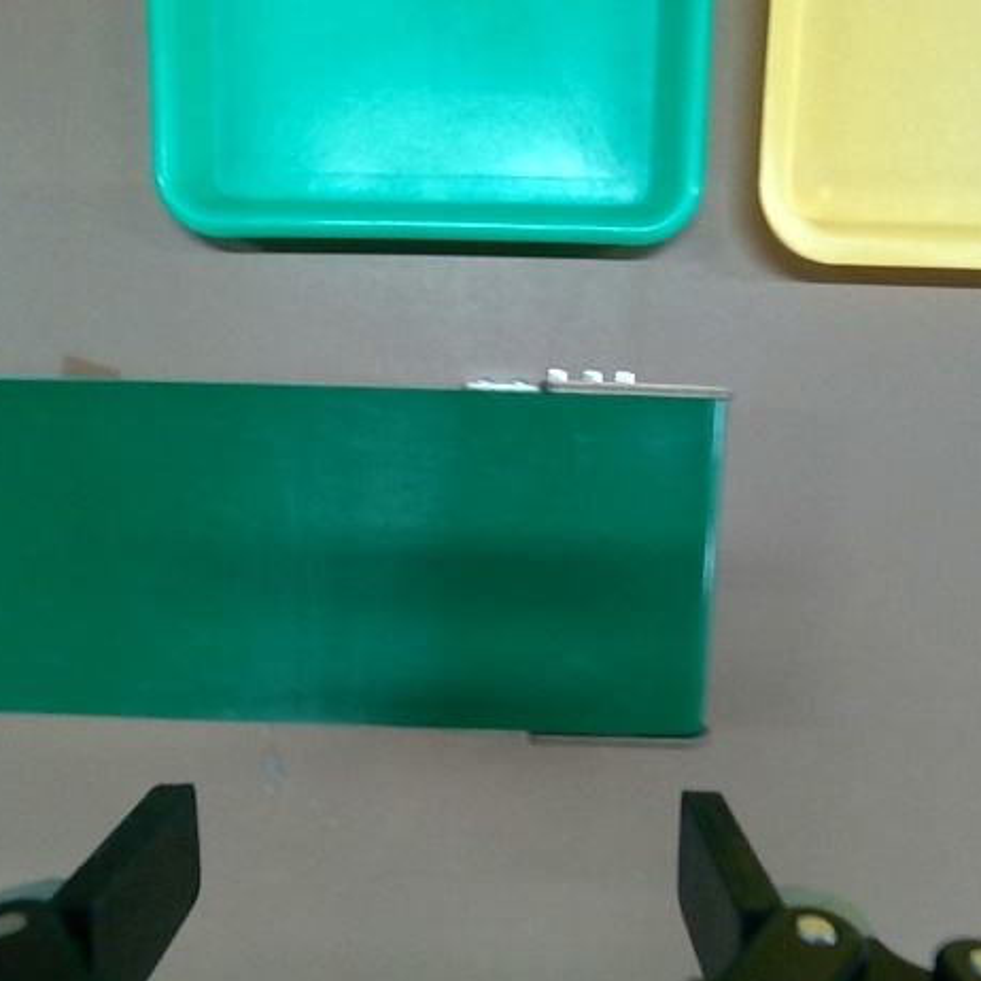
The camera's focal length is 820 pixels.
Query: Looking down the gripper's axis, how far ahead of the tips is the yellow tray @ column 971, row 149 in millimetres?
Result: 255 mm.
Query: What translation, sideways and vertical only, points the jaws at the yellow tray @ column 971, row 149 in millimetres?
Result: Right: 242 mm / up: 208 mm.
